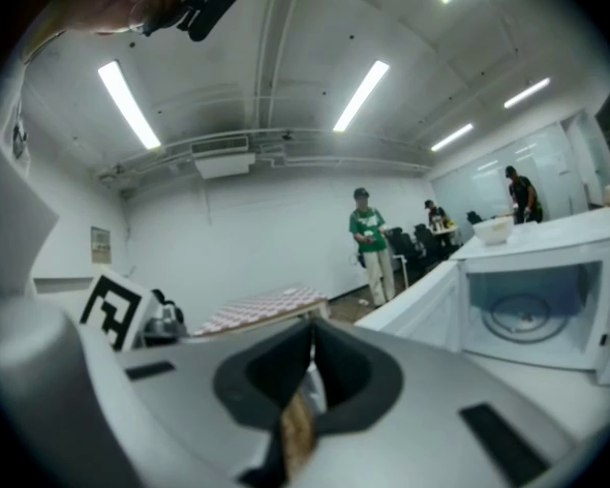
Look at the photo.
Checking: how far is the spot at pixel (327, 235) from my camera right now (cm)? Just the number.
317
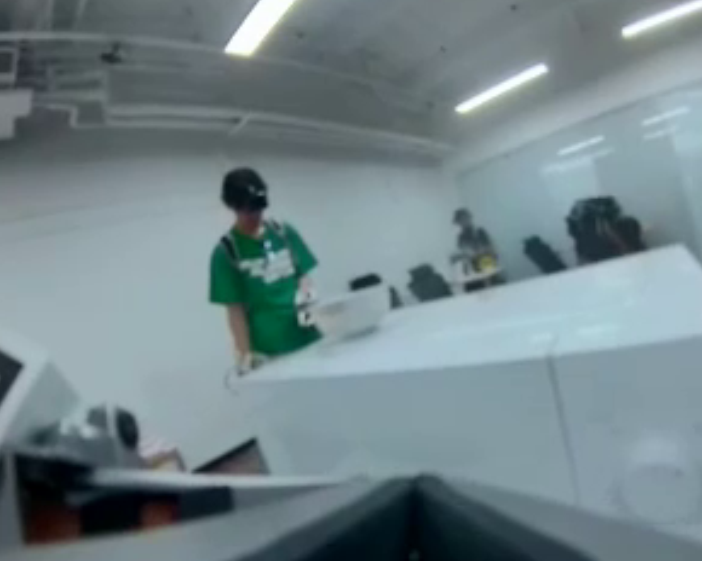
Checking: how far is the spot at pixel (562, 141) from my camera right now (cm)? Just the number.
439
